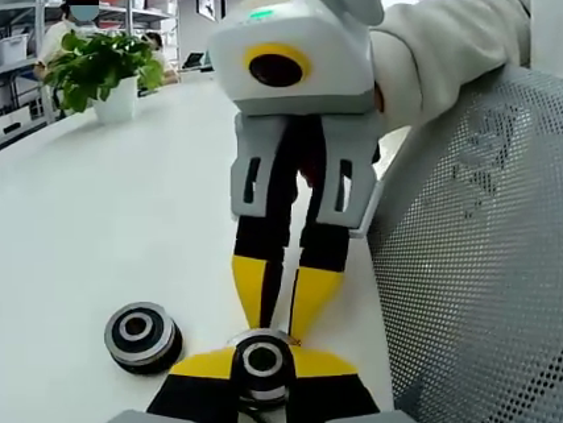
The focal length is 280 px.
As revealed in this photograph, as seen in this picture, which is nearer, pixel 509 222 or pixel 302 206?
pixel 509 222

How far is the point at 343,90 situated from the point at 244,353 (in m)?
0.134

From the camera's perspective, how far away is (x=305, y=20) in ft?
0.293

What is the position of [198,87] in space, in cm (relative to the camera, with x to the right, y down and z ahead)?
(-43.0, -65.4, 131.9)

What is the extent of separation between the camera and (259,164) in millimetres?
163

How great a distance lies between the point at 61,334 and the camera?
0.437 ft

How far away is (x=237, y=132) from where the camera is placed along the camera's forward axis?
16.7 centimetres

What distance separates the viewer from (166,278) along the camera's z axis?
189 mm

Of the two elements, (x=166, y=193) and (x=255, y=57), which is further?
(x=166, y=193)

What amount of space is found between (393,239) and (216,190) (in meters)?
0.193

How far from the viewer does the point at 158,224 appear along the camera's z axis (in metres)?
0.248

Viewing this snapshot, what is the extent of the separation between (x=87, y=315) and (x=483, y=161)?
306 mm

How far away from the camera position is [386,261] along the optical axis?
22.0cm

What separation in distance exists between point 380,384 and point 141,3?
162.37 inches

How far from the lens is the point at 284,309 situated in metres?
0.171

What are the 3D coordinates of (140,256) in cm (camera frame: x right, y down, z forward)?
(-11.7, 3.6, 20.9)

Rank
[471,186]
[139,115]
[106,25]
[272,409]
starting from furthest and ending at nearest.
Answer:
1. [106,25]
2. [139,115]
3. [471,186]
4. [272,409]

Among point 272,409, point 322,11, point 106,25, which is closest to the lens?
point 322,11

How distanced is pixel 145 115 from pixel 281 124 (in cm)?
75.0

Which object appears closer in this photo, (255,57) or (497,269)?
(255,57)

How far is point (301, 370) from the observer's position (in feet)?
0.284

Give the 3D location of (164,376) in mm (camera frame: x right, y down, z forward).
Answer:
(-64, 89, 123)

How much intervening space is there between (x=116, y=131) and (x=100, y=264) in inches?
21.48
